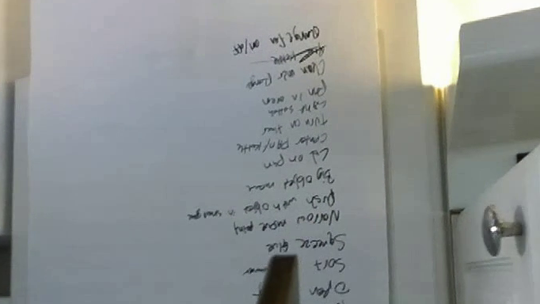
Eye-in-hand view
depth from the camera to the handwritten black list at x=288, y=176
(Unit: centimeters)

Roughly 76.6cm from the viewpoint.

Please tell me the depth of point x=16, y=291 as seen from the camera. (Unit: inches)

39.8in, roughly.

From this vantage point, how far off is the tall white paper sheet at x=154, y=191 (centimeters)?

It's roughly 88.0cm from the lens.

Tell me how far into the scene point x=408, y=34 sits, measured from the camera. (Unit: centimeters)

71.5cm or so.

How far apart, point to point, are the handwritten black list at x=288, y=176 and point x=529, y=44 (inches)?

Around 14.3in.

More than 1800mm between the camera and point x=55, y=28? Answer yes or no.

No

